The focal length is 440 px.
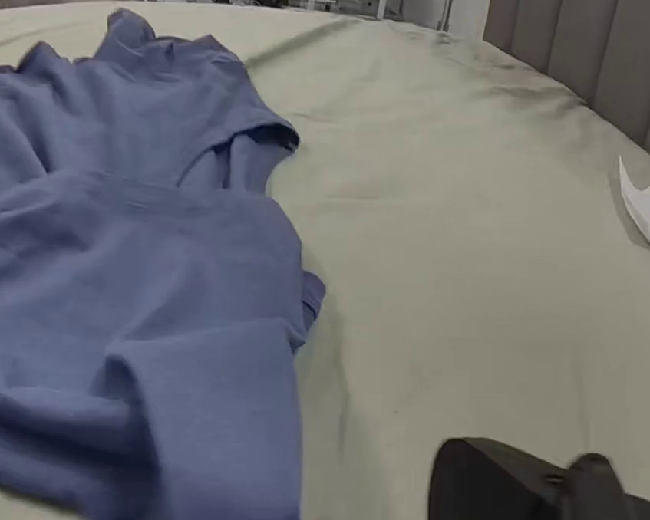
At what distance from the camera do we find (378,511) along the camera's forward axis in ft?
0.448

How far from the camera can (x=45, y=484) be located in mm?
109

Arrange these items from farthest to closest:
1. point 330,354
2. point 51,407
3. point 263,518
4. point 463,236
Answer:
1. point 463,236
2. point 330,354
3. point 51,407
4. point 263,518

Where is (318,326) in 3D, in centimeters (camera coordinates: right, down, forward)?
(-0.2, 3.0, 19.6)

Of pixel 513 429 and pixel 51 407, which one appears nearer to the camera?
pixel 51 407

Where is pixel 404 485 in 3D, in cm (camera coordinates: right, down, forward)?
(3.2, 8.0, 14.6)

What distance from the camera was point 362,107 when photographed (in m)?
0.430

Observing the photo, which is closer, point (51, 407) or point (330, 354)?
point (51, 407)

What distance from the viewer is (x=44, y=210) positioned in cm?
17.5

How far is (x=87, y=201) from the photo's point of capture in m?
0.188

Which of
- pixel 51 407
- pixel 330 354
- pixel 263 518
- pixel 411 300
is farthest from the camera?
pixel 411 300

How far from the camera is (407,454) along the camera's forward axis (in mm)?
156

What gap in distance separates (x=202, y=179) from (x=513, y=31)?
99.7 centimetres

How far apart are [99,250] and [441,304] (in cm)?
17.0

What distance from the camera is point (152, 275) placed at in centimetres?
17.6

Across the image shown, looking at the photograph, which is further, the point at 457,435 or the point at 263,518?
the point at 457,435

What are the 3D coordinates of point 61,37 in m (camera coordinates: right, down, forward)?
(-0.392, -0.356, 0.534)

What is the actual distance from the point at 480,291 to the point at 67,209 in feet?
0.725

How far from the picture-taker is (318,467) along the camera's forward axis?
0.476 feet

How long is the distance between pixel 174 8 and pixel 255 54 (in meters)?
0.481

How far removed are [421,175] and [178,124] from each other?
0.640 feet

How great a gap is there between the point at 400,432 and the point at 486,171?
0.272 m

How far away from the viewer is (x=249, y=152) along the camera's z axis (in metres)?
0.292
